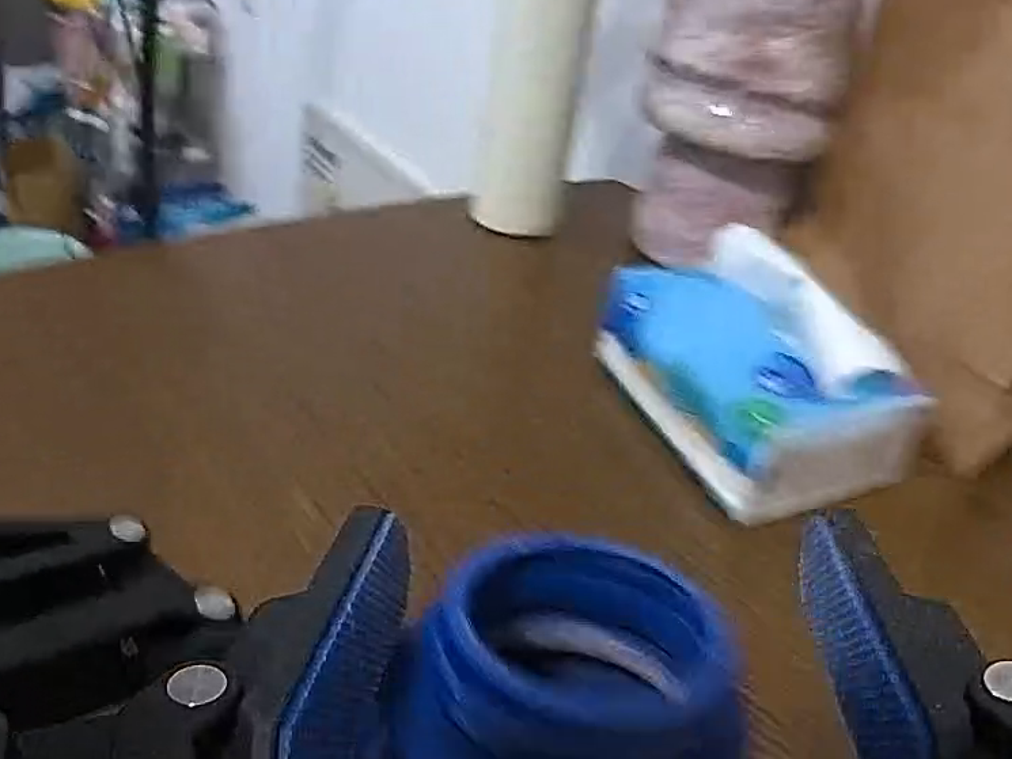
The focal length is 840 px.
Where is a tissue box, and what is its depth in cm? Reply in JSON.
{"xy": [780, 399], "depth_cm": 33.3}
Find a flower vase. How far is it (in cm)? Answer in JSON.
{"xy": [750, 68], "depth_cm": 47.7}
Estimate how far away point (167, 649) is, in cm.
11.9
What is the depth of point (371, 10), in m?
1.054
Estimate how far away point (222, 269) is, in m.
0.448
